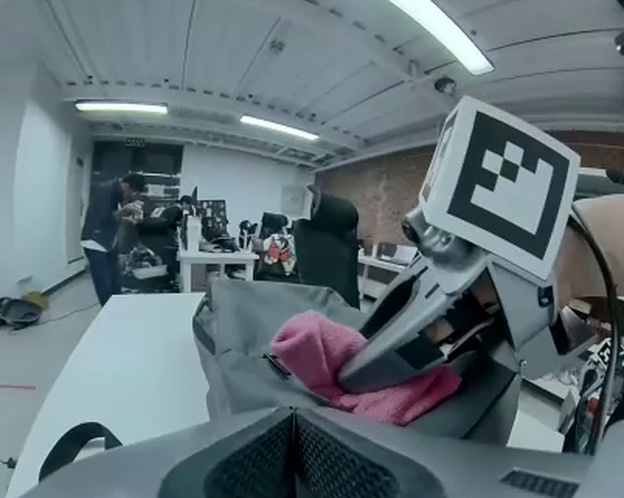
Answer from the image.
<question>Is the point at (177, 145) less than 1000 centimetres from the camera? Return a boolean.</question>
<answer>true</answer>
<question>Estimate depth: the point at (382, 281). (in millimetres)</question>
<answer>Approximately 3733 millimetres.</answer>
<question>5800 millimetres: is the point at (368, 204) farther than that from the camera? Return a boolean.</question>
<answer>false</answer>
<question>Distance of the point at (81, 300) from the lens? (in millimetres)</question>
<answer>The point at (81, 300) sits about 2098 millimetres away.</answer>
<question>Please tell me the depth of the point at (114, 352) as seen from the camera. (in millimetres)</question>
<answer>I'd say 279 millimetres.</answer>
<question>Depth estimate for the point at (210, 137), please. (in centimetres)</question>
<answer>I'd say 427.0 centimetres.</answer>
